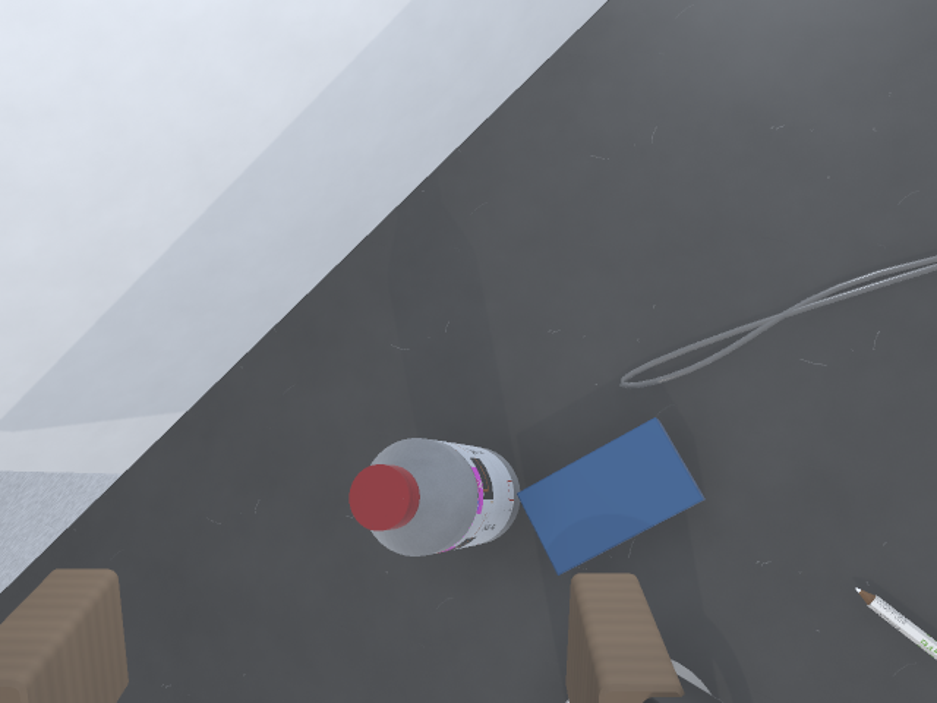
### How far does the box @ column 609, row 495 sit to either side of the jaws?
Looks like 97 millimetres to the right.

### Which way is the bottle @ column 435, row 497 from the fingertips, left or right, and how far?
For the bottle @ column 435, row 497: 3 millimetres to the right.

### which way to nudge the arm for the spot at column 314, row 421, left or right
For the spot at column 314, row 421, it's left.

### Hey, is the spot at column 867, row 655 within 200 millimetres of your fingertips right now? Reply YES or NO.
NO

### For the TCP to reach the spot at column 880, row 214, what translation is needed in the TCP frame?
Approximately 249 millimetres to the right, 30 millimetres up and 355 millimetres forward.

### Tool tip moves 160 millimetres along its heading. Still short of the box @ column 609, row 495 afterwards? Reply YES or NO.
YES

